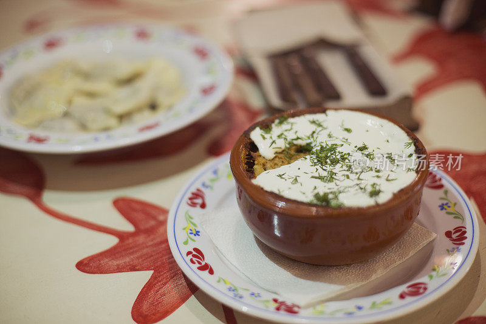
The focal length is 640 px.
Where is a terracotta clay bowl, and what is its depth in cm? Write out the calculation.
Position in the image: (322, 220)
Endpoints: (237, 199), (410, 226)
Apparent size = sqrt((410 - 237)**2 + (226 - 199)**2) = 175 px
Actual size ~ 11.2 cm
Depth = focal length * actual size / apparent size = 640 * 11.2 / 175 = 41.0 cm
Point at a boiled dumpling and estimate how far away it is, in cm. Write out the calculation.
Position in the image: (41, 105)
Endpoints: (13, 117), (69, 94)
Apparent size = sqrt((69 - 13)**2 + (117 - 94)**2) = 61 px
Actual size ~ 6.2 cm
Depth = focal length * actual size / apparent size = 640 * 6.2 / 61 = 65.0 cm
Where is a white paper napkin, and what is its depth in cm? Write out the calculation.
Position in the image: (296, 271)
Endpoints: (215, 245), (421, 247)
Apparent size = sqrt((421 - 215)**2 + (247 - 245)**2) = 206 px
Actual size ~ 14.0 cm
Depth = focal length * actual size / apparent size = 640 * 14.0 / 206 = 43.5 cm
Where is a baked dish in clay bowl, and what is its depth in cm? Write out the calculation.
Position in the image: (328, 182)
Endpoints: (235, 180), (423, 186)
Apparent size = sqrt((423 - 235)**2 + (186 - 180)**2) = 188 px
Actual size ~ 12.4 cm
Depth = focal length * actual size / apparent size = 640 * 12.4 / 188 = 42.2 cm
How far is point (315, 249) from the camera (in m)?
0.41
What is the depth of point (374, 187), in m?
0.41
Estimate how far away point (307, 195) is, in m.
0.41
